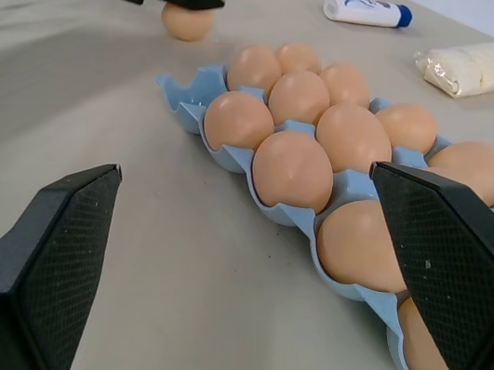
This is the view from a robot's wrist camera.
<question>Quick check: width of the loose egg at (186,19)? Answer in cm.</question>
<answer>I'd estimate 3.0 centimetres.</answer>
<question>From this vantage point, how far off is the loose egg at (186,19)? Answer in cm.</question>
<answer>Roughly 35.6 centimetres.</answer>
